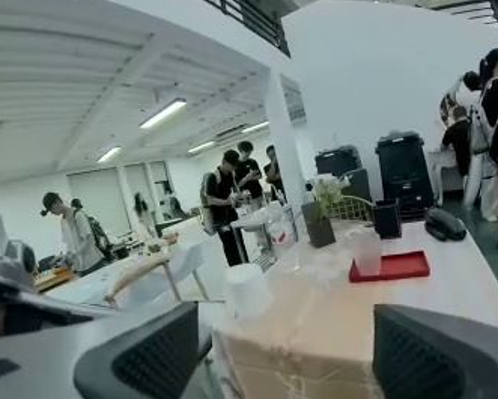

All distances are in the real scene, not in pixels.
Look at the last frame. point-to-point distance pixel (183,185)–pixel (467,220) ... 5.3 meters.
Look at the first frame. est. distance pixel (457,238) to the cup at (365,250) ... 0.3 meters.
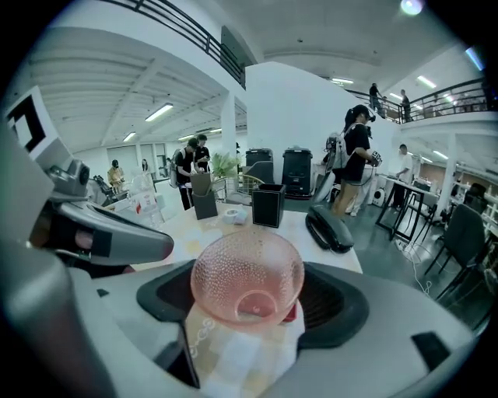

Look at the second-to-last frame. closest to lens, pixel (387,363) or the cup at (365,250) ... Pixel (387,363).
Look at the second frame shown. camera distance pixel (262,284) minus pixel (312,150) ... -2.4 meters.
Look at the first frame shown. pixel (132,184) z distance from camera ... 5.2 meters.
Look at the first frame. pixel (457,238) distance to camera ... 0.5 meters.
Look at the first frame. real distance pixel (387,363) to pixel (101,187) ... 6.2 meters.
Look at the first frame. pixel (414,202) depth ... 2.3 meters.
